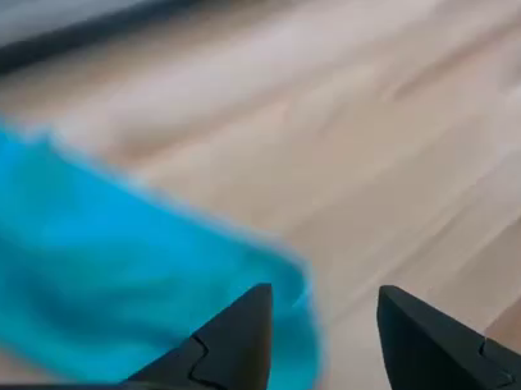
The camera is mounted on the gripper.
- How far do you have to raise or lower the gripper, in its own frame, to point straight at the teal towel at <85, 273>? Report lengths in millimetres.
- 43 millimetres down
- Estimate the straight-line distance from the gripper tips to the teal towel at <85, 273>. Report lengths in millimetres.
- roughly 173 millimetres
